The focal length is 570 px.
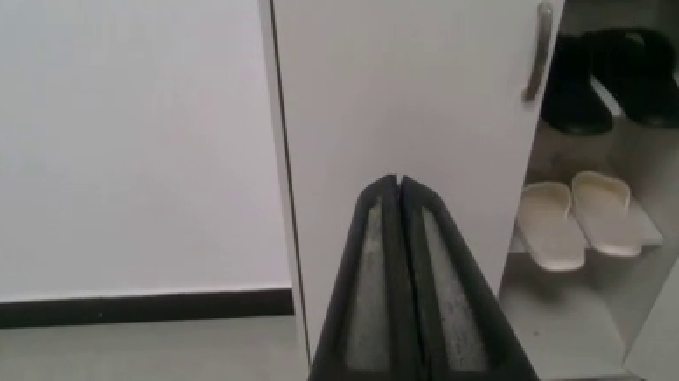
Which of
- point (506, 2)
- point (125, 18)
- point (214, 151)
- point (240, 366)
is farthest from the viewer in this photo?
point (240, 366)

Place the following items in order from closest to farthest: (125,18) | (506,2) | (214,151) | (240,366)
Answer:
1. (506,2)
2. (125,18)
3. (214,151)
4. (240,366)

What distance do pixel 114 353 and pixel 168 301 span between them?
0.455 feet

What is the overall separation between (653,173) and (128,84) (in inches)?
29.52

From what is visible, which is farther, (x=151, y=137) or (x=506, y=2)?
(x=151, y=137)

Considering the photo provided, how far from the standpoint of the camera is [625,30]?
72.9 centimetres

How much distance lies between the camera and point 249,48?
0.805 meters

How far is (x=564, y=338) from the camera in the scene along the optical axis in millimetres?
925

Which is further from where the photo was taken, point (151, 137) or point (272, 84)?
point (151, 137)

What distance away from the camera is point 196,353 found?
3.500 ft

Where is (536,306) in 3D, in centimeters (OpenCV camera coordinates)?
(33.7, 19.9, 97.0)

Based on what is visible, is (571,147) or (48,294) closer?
(571,147)

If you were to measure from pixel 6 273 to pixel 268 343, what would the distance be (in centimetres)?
48.4

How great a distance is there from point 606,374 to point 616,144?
1.186 feet

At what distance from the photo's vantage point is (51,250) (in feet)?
3.311

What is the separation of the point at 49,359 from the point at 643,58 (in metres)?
1.088

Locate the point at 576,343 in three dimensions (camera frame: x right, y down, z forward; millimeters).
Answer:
(386, 249, 919)

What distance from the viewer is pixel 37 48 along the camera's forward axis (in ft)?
2.617

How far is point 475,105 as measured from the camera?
55.7cm

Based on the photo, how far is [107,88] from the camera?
0.834m

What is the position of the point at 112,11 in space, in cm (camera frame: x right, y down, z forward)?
(-29.4, -23.3, 77.3)

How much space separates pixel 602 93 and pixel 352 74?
0.342 m

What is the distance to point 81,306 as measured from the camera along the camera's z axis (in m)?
1.079
